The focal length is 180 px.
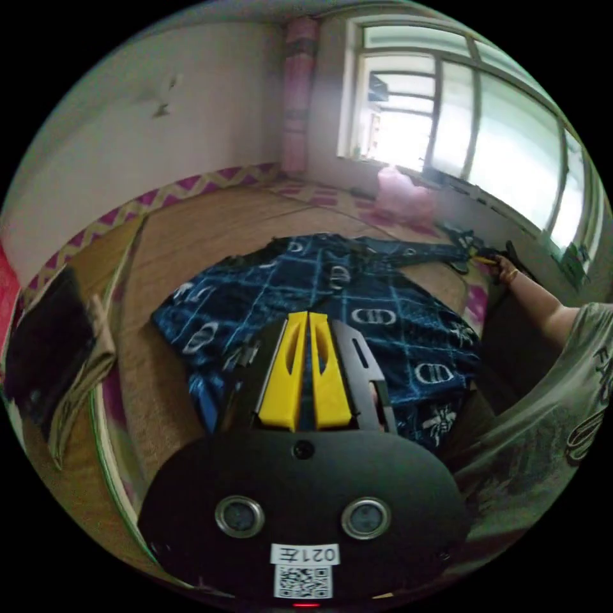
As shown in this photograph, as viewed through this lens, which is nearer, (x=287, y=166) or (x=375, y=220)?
(x=375, y=220)

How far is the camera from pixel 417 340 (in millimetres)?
376

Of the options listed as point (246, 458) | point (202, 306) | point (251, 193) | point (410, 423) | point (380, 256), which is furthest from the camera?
point (251, 193)

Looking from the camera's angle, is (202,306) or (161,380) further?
(202,306)

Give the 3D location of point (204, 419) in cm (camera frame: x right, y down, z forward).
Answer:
(-18.6, 18.8, 24.7)

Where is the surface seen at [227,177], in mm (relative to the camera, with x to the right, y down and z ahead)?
(-1017, -1627, 1685)

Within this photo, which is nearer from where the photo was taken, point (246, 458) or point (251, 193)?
point (246, 458)

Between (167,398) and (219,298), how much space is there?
27.3 cm

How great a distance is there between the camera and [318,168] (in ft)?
5.564

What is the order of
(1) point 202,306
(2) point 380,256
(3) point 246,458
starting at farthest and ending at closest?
(2) point 380,256
(1) point 202,306
(3) point 246,458

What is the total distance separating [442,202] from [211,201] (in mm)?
1941

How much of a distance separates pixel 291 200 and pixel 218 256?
85.8 centimetres

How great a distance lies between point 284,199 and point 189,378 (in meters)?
1.324

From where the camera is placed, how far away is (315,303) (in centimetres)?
43.8

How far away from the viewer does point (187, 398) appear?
0.276 metres

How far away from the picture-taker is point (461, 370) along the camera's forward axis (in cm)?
32.7

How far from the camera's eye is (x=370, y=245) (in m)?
0.660

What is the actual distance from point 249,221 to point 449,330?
39.35 inches

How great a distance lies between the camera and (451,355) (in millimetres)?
354

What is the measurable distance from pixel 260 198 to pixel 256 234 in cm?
77.1

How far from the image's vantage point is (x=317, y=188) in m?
1.553

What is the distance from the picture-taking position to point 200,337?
0.353 metres

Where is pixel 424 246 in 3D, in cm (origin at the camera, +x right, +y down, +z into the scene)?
(53.0, -30.1, 70.3)
